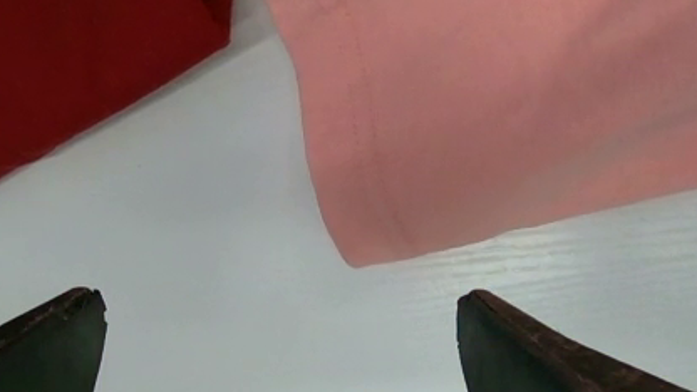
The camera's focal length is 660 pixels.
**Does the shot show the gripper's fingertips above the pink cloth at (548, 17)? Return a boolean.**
false

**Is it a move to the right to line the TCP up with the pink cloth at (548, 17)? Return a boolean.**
true

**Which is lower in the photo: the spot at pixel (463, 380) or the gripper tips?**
the spot at pixel (463, 380)

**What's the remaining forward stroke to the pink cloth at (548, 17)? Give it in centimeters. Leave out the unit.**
8.4

